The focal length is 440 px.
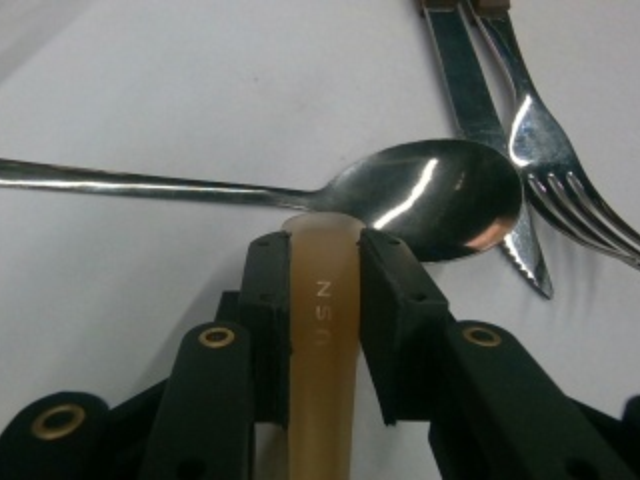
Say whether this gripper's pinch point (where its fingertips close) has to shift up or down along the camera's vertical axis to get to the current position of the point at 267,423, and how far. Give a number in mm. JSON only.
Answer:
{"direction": "down", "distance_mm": 25}

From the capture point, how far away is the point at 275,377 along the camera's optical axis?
0.245ft

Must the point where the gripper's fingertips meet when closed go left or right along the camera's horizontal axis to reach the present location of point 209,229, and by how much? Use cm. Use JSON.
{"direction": "left", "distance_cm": 3.1}

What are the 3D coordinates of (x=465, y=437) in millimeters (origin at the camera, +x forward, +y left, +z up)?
(62, -20, -28)

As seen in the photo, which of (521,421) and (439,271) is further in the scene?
(439,271)

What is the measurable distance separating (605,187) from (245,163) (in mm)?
113

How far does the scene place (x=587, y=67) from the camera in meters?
0.16

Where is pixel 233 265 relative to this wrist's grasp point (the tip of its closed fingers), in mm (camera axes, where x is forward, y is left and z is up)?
(1, 23, 1)

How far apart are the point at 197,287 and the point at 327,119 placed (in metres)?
0.07

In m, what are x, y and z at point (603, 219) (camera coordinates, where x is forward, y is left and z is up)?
(0.133, -0.082, 0.006)

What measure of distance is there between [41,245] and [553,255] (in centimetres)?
14.3

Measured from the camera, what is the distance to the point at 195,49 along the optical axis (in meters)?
0.14

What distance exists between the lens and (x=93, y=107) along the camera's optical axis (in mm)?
127

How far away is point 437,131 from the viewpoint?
142 mm

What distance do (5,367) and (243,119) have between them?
0.09 meters

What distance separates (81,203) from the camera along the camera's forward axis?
0.378 ft

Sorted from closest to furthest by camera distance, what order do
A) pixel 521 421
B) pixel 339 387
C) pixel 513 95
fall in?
1. pixel 521 421
2. pixel 339 387
3. pixel 513 95

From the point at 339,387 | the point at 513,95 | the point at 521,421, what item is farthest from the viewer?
the point at 513,95

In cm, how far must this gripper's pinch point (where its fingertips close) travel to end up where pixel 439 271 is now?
3.4

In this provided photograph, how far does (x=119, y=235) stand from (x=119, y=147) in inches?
1.12

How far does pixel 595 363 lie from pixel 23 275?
15.1cm

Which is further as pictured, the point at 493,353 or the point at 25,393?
the point at 25,393

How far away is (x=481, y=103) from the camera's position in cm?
14.3

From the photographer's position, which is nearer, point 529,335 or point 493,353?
point 493,353

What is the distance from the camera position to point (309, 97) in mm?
141

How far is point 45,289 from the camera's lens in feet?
0.34

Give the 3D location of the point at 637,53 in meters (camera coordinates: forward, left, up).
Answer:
(0.170, -0.117, 0.069)
